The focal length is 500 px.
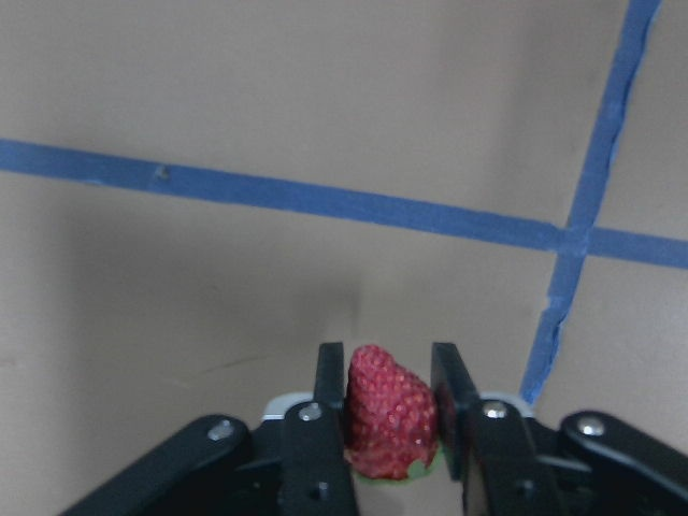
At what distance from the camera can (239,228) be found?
0.164 meters

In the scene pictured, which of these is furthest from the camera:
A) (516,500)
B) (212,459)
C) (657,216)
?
(657,216)

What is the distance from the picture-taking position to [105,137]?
0.154 meters

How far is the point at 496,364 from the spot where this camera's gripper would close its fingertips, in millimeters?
46

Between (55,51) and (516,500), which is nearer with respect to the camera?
(516,500)

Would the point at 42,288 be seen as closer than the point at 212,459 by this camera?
No

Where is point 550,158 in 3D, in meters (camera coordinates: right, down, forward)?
(0.064, -0.032, 0.163)

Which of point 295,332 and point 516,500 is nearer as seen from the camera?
point 516,500

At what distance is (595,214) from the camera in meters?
0.169

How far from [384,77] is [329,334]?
0.087 meters

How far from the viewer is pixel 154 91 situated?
0.151m

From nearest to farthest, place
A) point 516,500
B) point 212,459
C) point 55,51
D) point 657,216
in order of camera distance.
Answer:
1. point 516,500
2. point 212,459
3. point 55,51
4. point 657,216

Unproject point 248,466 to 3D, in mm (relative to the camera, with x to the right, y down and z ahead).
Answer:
(-21, 43, 102)

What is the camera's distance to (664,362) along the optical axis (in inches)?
7.32

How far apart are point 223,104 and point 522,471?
0.416 ft

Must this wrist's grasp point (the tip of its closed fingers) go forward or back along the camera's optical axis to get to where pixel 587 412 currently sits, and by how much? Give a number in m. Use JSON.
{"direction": "back", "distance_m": 0.047}

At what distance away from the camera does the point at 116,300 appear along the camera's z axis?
0.168 metres

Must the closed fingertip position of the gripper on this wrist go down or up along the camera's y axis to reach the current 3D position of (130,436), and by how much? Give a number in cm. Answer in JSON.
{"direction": "down", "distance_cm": 2.7}

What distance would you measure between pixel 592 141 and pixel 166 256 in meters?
0.143

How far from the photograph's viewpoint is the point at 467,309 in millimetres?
175

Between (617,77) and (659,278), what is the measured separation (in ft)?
0.234

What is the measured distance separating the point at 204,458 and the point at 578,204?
0.450 feet

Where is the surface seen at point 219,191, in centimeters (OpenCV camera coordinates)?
(-4.2, -2.0, 16.0)

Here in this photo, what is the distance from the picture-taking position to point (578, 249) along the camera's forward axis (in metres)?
0.172

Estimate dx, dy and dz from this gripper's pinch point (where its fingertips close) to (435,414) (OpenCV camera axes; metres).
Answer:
(0.011, 0.005, -0.021)

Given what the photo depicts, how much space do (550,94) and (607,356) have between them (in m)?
0.097

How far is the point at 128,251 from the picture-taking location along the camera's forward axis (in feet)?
0.538
